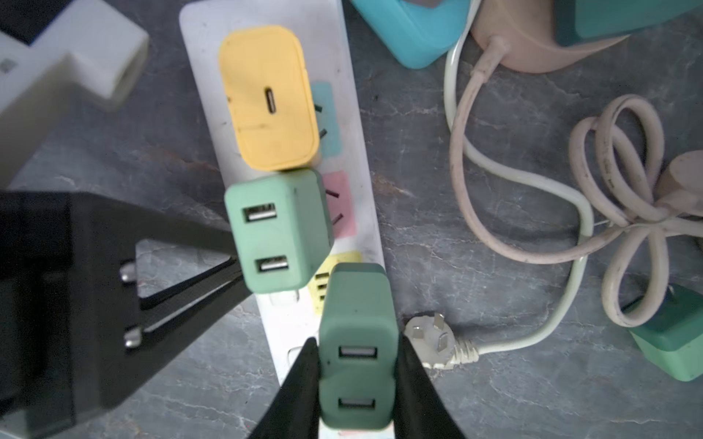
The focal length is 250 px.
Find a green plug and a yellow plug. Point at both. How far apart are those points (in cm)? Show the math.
Green plug: pixel (360, 333), depth ≈ 7.7 cm
Yellow plug: pixel (262, 61), depth ≈ 8.5 cm
Offset in the image plane ≈ 9.1 cm
Depth offset = 8.5 - 7.7 = 0.8 cm
Straight-line distance = sqrt(offset in the image plane^2 + depth offset^2) = sqrt(9.1^2 + 0.8^2) = 9.1 cm
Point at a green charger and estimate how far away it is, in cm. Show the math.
Location: (276, 206)
Edge pixels: (269, 176), (297, 289)
Size in pixels = sqrt((297 - 269)^2 + (289 - 176)^2) = 116 px
Actual size ≈ 4.1 cm
Depth = focal length * actual size / size in pixels = 250 * 4.1 / 116 = 8.8 cm
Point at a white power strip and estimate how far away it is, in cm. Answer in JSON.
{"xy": [211, 19], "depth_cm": 12.8}
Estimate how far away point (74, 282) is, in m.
0.080
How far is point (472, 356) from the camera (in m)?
0.170
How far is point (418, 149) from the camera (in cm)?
15.7
